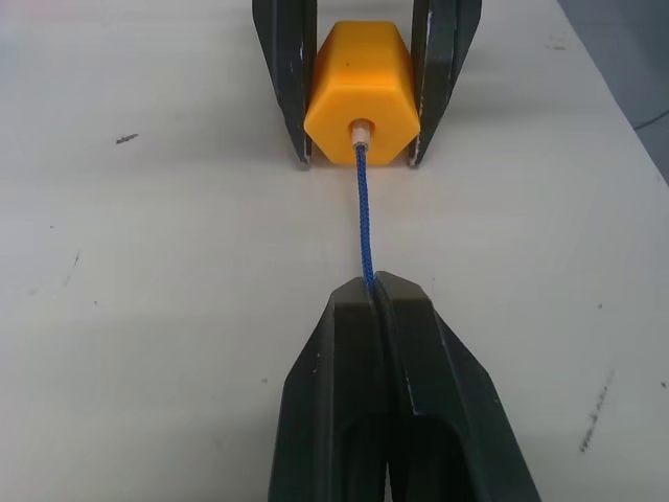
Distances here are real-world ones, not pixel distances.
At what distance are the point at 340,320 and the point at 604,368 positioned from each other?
0.239ft

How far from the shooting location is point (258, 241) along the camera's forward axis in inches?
4.77

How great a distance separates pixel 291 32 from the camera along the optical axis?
0.11 m

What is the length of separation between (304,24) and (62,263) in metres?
0.10

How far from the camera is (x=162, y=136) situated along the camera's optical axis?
145mm

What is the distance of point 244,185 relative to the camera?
13.2cm

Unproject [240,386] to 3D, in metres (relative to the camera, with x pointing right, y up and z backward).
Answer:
(-0.023, -0.033, -0.099)

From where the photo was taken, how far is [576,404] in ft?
0.31

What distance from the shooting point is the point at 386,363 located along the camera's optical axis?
0.07 meters

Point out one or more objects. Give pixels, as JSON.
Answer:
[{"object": "dark blue lace", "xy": [363, 208]}]

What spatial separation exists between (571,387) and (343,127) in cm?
9.0

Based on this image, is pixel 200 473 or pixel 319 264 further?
pixel 319 264

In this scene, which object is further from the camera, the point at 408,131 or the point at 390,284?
the point at 408,131

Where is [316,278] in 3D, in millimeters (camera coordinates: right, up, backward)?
(-5, -8, -113)

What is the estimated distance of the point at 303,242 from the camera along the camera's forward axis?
12.0 cm

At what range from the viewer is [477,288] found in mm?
111
